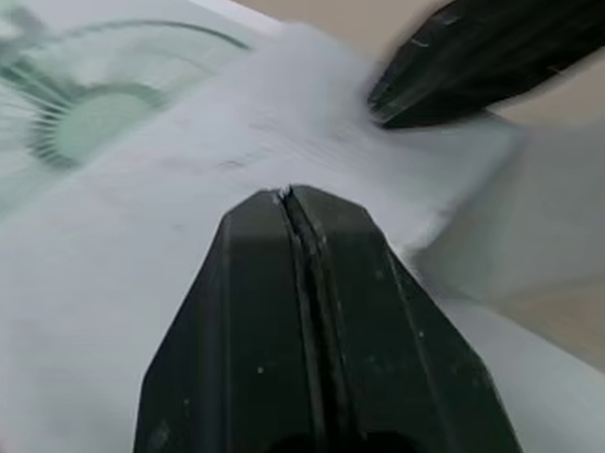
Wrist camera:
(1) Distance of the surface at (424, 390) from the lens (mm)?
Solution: Around 64 mm.
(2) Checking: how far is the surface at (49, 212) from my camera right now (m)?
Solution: Around 0.173 m.
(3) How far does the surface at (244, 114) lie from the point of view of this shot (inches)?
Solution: Around 7.6 in.
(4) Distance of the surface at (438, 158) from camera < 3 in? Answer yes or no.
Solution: No.
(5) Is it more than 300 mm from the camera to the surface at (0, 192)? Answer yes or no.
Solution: No.
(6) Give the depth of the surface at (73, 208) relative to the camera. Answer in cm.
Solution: Around 17.4 cm.
